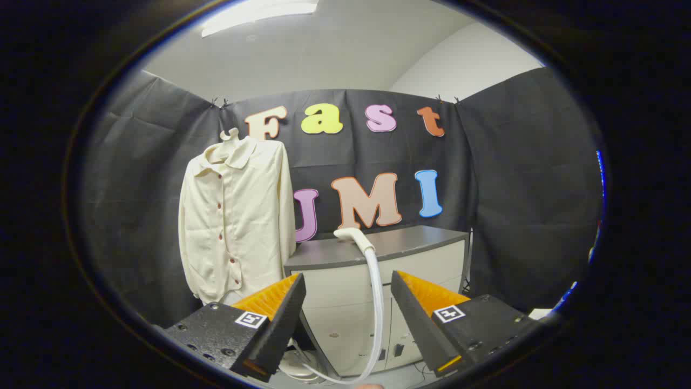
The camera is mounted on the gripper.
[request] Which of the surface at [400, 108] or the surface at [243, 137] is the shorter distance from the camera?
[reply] the surface at [243, 137]
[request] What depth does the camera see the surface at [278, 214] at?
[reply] 447 mm
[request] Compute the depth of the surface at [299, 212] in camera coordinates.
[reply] 867 mm
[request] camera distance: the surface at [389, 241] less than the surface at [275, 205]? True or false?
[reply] false
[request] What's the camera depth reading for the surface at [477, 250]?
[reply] 865 mm
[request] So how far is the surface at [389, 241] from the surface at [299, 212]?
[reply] 512 mm
